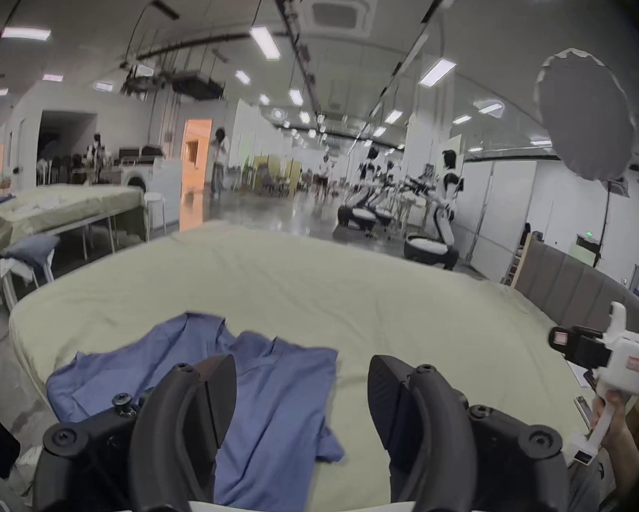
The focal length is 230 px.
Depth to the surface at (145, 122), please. About 4.93 metres.
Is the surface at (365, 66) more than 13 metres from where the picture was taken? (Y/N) N.
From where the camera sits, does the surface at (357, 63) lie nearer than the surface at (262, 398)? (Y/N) N.
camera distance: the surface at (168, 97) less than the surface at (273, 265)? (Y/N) N.
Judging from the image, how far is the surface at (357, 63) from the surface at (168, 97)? About 6.19 metres.
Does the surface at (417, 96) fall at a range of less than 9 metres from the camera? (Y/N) Y.
